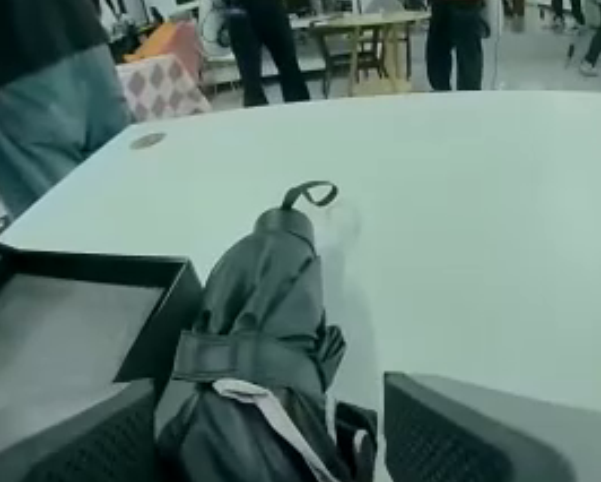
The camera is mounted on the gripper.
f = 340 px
<question>closer one? the folded umbrella at (263, 297) / the spot at pixel (477, 347)
a) the spot at pixel (477, 347)
b) the folded umbrella at (263, 297)</question>
<answer>b) the folded umbrella at (263, 297)</answer>
<question>How far does the camera sit from the spot at pixel (443, 75)?
a) 2.14 meters
b) 1.21 meters</question>
<answer>a) 2.14 meters</answer>
<question>Find the distance between the folded umbrella at (263, 297) and the spot at pixel (575, 229).
a) 0.14 meters
b) 0.05 meters
c) 0.09 meters
d) 0.24 meters</question>
<answer>d) 0.24 meters</answer>
<question>How far into the scene is the spot at pixel (572, 73), counting from the camera?
a) 3.99 meters
b) 2.62 meters</question>
<answer>b) 2.62 meters</answer>
<question>I'm trying to tell which is farther from the camera, the spot at pixel (362, 75) or the spot at pixel (523, 5).
a) the spot at pixel (523, 5)
b) the spot at pixel (362, 75)</question>
<answer>a) the spot at pixel (523, 5)</answer>
<question>Find the depth of the spot at pixel (48, 145).
a) 0.56 meters
b) 1.08 meters
c) 3.96 meters
d) 2.06 meters</question>
<answer>a) 0.56 meters</answer>
<question>Quick one: depth of the spot at pixel (575, 229)?
a) 0.37 meters
b) 0.22 meters</question>
<answer>b) 0.22 meters</answer>
<question>How long would a straight line from the spot at pixel (48, 145) to the spot at pixel (477, 347) be?
a) 0.16 meters
b) 0.75 meters
c) 1.62 meters
d) 0.35 meters</question>
<answer>b) 0.75 meters</answer>
